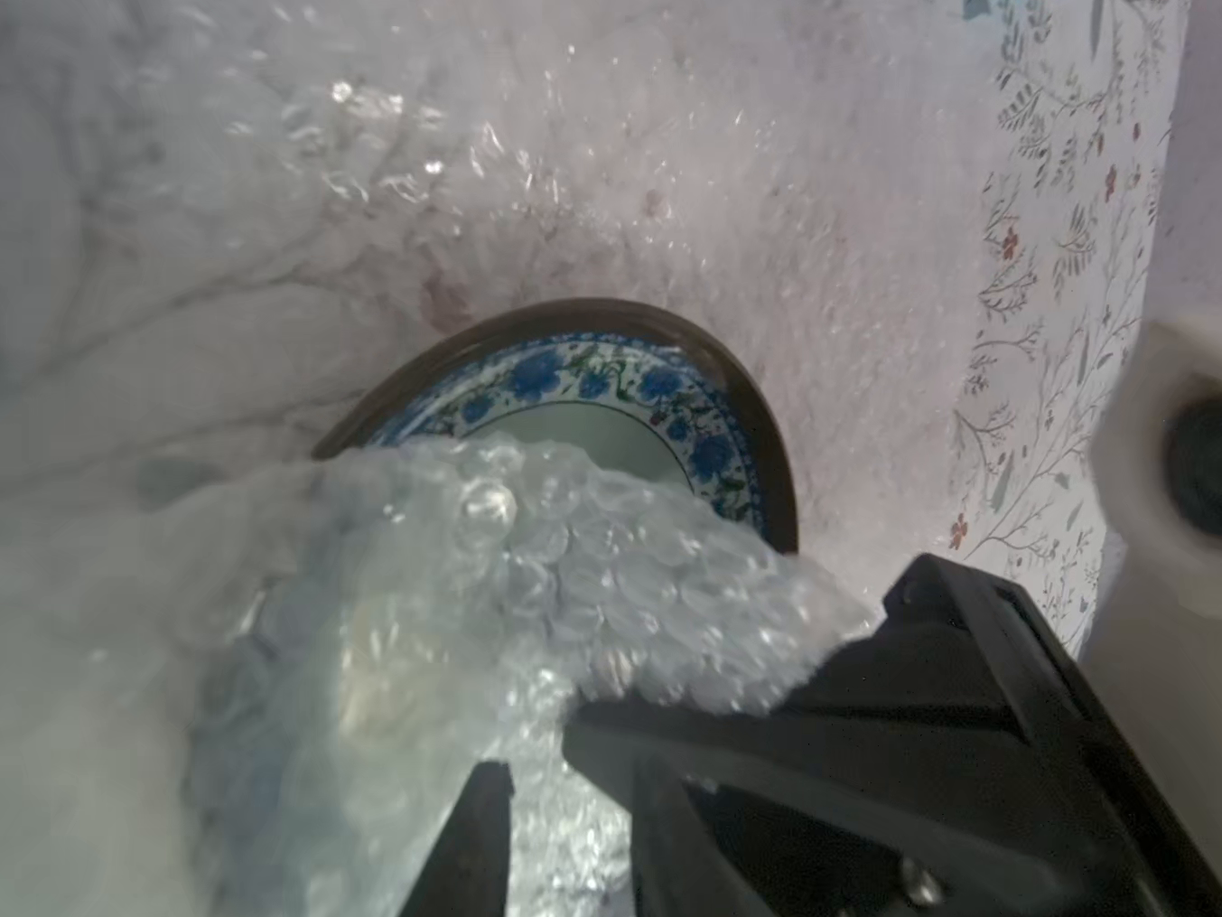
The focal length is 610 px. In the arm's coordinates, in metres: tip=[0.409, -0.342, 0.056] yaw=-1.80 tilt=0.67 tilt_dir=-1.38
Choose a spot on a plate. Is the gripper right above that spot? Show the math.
Plate: at (601, 375)
Spot straight below the gripper: (509, 690)
Error right in the image ≈ 0.029 m
Error up in the image ≈ 0.056 m
Image right, in the arm's axes = (cos(yaw), sin(yaw)) = (cos(-1.80), sin(-1.80)) = (-0.227, -0.974)
Image up, in the arm's axes = (-sin(yaw), cos(yaw)) = (0.974, -0.227)
Move = error right × image right + error up × image up = 0.029 × (-0.227, -0.974) + 0.056 × (0.974, -0.227) = (0.048, -0.041) m
Goal = tip + move = (0.409, -0.342) + (0.048, -0.041) = (0.457, -0.383) m
Distance to move = √(0.048² + (-0.041)²) = 0.063 m
Lined up (within 0.02 m)? 0.063 ≥ 0.02, so no
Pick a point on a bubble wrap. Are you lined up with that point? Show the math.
Bubble wrap: at (505, 582)
Spot straight below the gripper: (509, 690)
Error right in the image ≈ 0.000 m
Error up in the image ≈ 0.022 m
Image right, in the arm's axes = (cos(yaw), sin(yaw)) = (cos(-1.80), sin(-1.80)) = (-0.227, -0.974)
Image up, in the arm's axes = (-sin(yaw), cos(yaw)) = (0.974, -0.227)
Move = error right × image right + error up × image up = 0.000 × (-0.227, -0.974) + 0.022 × (0.974, -0.227) = (0.021, -0.005) m
Goal = tip + move = (0.409, -0.342) + (0.021, -0.005) = (0.430, -0.347) m
Distance to move = √(0.021² + (-0.005)²) = 0.022 m
Lined up (within 0.02 m)? 0.022 ≥ 0.02, so no
